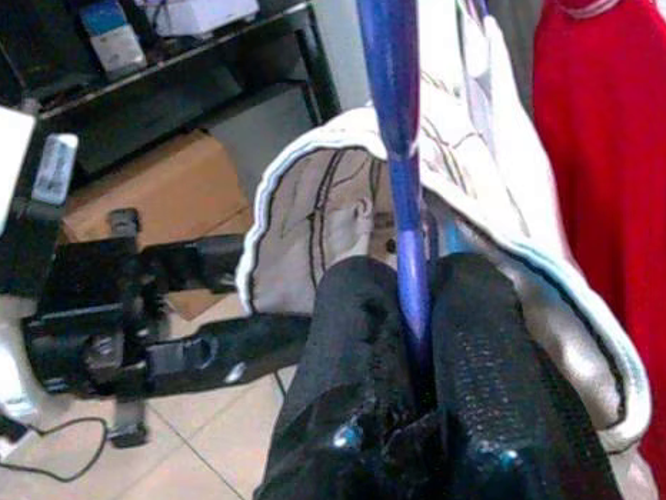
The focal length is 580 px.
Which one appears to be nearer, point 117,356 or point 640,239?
point 117,356

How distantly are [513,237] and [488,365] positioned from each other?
32 millimetres

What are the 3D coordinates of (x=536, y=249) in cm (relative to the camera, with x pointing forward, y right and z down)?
(8.7, 3.1, 0.0)

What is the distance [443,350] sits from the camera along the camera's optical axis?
0.069 m

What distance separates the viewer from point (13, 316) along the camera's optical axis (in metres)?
0.172

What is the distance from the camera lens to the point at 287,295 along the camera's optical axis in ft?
0.571

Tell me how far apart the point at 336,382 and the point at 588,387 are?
0.046 m

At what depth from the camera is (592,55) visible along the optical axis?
1.444 feet

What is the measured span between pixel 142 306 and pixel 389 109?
0.149 meters

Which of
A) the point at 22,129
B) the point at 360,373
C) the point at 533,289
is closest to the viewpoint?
the point at 360,373

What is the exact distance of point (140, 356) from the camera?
18.9 centimetres

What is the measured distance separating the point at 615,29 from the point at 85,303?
1.345 ft

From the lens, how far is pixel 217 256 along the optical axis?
0.219 meters

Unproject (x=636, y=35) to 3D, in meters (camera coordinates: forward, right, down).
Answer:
(0.398, 0.219, -0.155)

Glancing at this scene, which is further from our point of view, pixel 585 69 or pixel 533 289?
pixel 585 69

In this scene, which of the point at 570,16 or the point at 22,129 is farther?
the point at 570,16

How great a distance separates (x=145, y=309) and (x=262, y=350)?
45 millimetres

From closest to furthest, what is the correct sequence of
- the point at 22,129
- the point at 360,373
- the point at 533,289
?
the point at 360,373 < the point at 533,289 < the point at 22,129

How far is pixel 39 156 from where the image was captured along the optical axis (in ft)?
0.525

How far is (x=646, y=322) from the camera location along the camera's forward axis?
1.505ft

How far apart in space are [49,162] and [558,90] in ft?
1.442

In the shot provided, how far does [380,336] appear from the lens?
0.070m

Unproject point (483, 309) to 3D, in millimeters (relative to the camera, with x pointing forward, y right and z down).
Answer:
(72, 19, 7)
